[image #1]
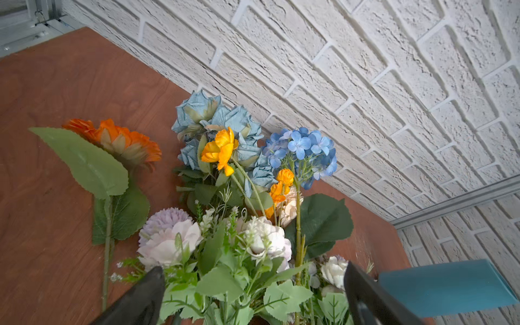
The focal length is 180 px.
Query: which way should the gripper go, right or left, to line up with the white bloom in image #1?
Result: Left.
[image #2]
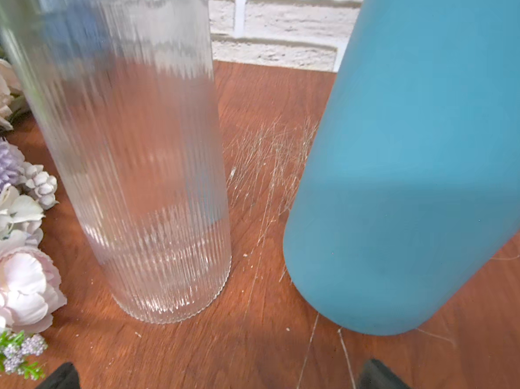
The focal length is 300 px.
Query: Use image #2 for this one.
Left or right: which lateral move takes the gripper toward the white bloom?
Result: Left.
